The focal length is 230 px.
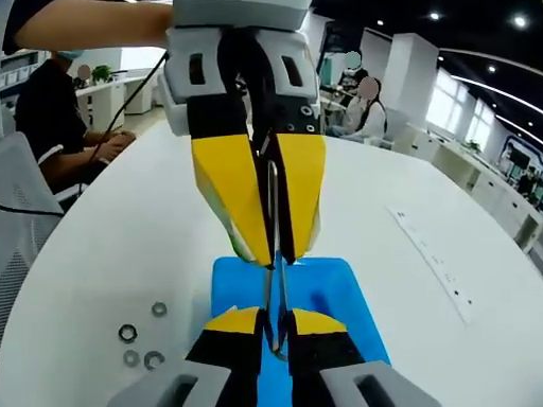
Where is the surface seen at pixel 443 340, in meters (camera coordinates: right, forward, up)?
(0.205, 0.169, -0.163)

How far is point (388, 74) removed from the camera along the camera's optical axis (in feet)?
11.155

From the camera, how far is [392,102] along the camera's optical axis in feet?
11.099

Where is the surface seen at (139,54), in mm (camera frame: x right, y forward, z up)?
(-2683, 3190, 3015)

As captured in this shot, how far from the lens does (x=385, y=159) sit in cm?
71.2

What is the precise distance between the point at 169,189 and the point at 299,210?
31.4 centimetres

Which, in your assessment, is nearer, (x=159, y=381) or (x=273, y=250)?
(x=159, y=381)

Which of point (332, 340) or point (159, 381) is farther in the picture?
point (332, 340)

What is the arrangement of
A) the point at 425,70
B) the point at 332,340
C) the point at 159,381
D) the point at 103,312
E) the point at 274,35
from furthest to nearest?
the point at 425,70, the point at 103,312, the point at 274,35, the point at 332,340, the point at 159,381

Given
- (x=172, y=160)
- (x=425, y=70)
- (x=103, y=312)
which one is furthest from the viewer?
(x=425, y=70)

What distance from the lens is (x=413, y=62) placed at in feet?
9.256

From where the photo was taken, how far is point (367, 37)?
335.5 cm

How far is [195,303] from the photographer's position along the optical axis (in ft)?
0.617

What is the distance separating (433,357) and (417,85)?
4.528 metres

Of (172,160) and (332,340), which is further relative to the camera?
(172,160)

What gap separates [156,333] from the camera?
15.2 centimetres

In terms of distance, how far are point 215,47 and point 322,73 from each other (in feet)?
6.274

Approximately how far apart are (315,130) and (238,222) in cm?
5.0

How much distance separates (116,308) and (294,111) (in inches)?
8.68

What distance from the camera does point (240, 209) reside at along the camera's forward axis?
0.242 ft

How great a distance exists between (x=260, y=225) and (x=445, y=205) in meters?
0.653

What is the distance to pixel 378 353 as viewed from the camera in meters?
0.124

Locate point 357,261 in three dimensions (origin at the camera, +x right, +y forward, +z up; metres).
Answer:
(0.114, 0.273, -0.076)
